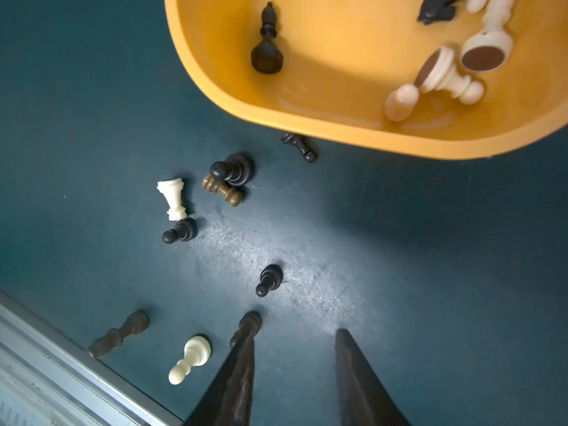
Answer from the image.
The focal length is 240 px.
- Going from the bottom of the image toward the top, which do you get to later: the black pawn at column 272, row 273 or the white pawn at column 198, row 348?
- the black pawn
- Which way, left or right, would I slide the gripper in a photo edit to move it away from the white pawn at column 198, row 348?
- right
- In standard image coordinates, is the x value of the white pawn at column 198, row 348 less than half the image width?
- yes
